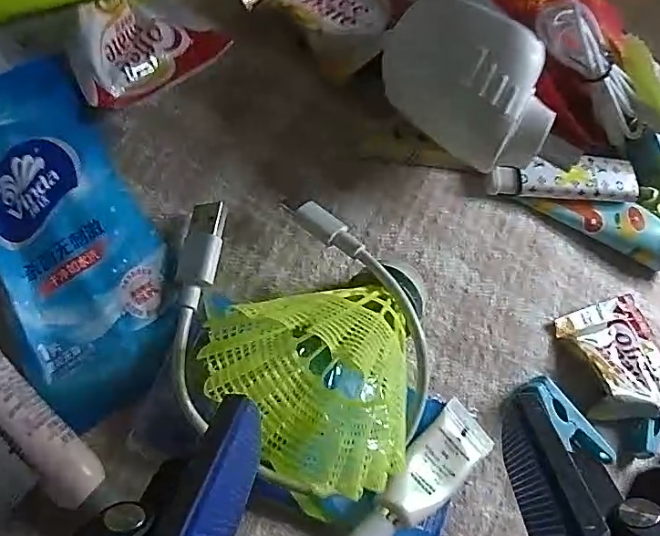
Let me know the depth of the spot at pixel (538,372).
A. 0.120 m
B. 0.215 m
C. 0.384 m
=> B. 0.215 m
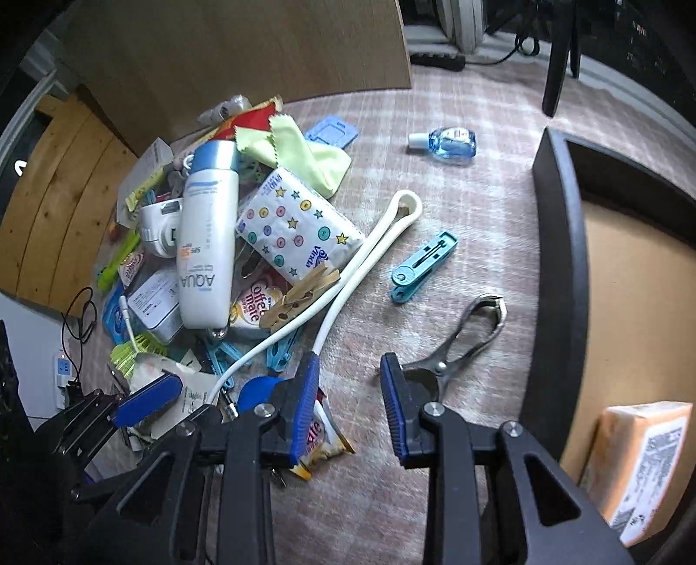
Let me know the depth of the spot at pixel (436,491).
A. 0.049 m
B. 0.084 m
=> A. 0.049 m
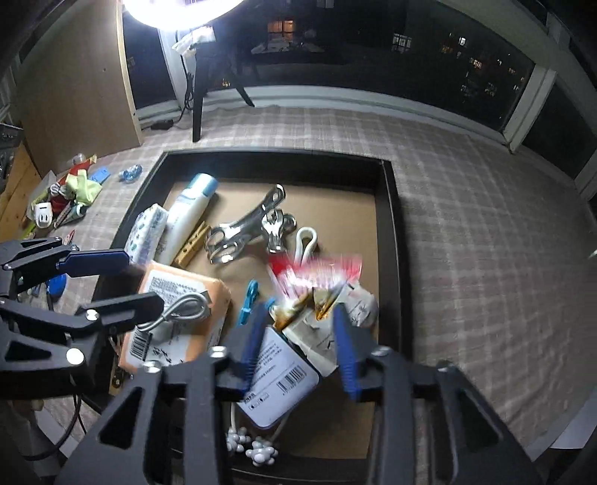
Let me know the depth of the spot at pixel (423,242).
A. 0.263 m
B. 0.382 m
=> A. 0.263 m
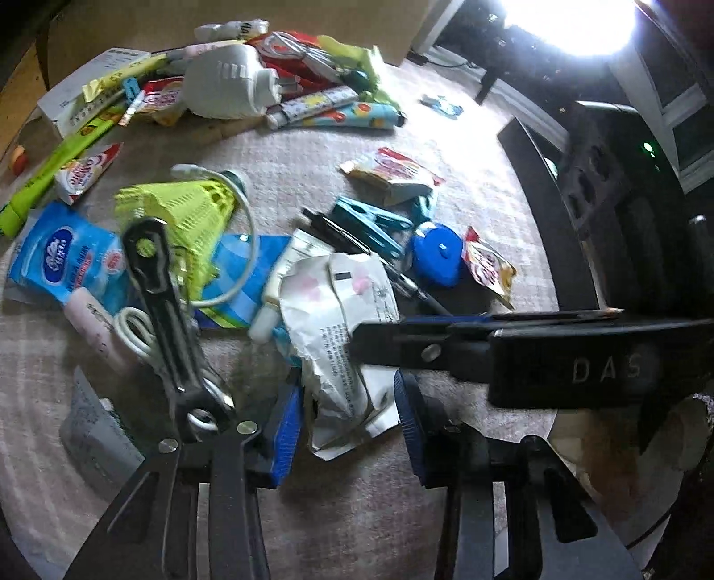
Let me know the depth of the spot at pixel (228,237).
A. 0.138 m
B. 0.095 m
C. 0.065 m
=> A. 0.138 m
